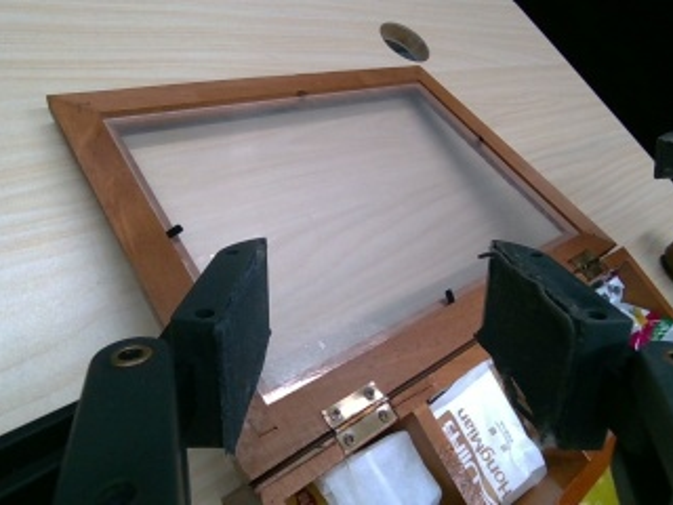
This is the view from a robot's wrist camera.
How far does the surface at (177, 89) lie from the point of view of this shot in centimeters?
24.6 centimetres
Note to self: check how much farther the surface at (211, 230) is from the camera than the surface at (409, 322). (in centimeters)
3.2 centimetres
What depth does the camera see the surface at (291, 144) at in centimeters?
28.1 centimetres
